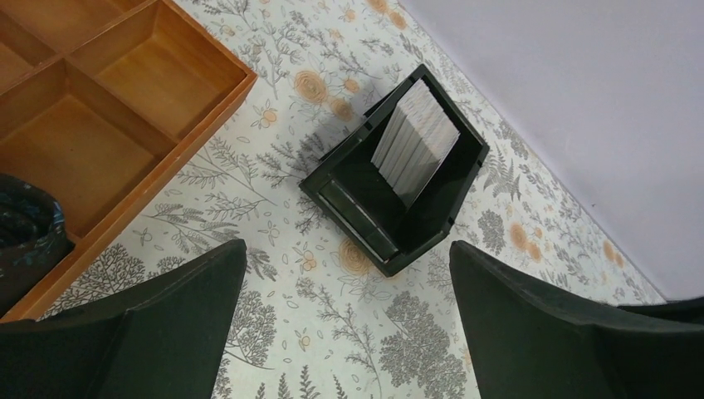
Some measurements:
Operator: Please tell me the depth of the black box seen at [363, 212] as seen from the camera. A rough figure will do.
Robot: 0.31 metres
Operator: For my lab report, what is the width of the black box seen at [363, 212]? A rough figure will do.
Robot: 0.12 metres
